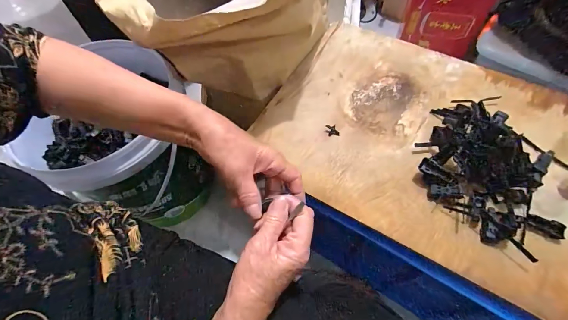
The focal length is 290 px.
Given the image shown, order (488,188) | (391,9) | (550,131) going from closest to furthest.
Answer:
(488,188) < (550,131) < (391,9)

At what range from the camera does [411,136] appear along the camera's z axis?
491 millimetres

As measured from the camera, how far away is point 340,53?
59.9 centimetres

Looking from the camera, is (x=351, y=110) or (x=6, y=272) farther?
(x=351, y=110)

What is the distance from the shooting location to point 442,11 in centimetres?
80.8

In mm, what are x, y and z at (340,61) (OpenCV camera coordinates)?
(115, -201, 587)

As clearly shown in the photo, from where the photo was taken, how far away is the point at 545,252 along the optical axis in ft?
1.27

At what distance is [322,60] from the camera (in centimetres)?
58.2

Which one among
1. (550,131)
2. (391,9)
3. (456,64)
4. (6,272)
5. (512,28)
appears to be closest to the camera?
(6,272)

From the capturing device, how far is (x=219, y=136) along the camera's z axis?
11.74 inches

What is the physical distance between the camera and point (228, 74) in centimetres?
52.7

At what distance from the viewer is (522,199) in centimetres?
41.6

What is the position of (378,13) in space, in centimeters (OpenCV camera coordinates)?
(36.5, -56.4, 111.1)

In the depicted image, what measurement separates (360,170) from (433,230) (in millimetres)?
136

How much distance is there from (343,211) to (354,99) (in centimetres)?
21.7

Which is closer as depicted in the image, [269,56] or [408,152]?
[408,152]

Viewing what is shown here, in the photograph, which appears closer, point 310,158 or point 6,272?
point 6,272

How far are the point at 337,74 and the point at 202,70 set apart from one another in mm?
258

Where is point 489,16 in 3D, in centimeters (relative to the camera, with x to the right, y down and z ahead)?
(54.6, -38.2, 76.6)

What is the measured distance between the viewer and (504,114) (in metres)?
0.48

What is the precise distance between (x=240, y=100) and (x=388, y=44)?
1.086ft

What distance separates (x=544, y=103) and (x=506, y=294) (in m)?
0.34

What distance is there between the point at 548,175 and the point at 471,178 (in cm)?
11.4
